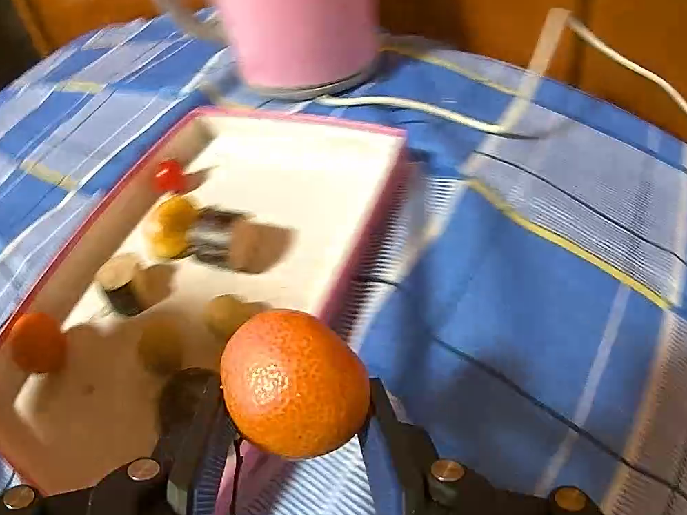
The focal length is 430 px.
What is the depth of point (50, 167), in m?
0.418
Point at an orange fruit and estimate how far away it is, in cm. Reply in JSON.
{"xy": [38, 343], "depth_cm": 21.8}
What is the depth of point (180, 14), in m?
0.334
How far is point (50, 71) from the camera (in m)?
0.679
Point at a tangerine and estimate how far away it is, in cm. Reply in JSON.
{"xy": [294, 382], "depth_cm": 9.4}
